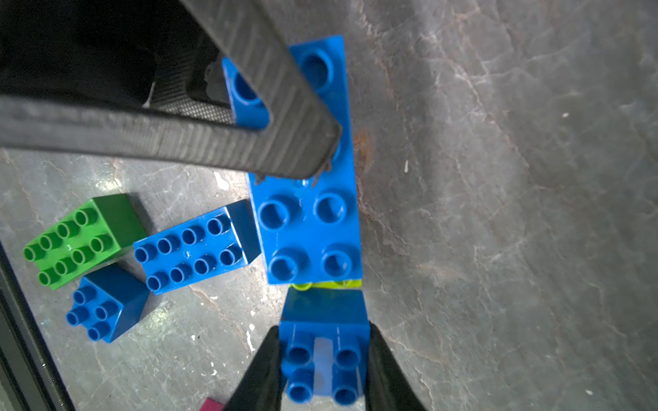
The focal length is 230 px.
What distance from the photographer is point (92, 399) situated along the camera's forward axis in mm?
184

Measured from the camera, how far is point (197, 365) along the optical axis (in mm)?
161

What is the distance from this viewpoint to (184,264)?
12.7 cm

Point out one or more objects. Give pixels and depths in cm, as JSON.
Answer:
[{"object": "counter", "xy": [499, 213], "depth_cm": 11.6}, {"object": "bricks", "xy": [306, 231], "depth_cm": 6.9}]

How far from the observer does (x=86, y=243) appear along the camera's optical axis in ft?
0.447

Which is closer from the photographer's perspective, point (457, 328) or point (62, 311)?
point (457, 328)

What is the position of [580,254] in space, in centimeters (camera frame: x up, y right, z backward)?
(-2.3, 12.7, -11.4)

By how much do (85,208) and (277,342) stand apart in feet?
0.449

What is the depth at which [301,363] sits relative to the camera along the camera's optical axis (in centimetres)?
7.8

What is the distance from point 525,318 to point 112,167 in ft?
0.841

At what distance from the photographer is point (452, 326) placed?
0.129 metres

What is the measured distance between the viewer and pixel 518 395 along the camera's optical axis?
0.130 m

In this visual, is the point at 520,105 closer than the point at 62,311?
Yes

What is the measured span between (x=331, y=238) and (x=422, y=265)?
0.080m

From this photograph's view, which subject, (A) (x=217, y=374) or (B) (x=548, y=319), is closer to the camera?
(B) (x=548, y=319)

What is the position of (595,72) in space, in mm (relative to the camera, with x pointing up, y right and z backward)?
(55, 120, -101)

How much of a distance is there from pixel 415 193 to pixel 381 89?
52 mm

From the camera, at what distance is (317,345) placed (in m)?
0.081
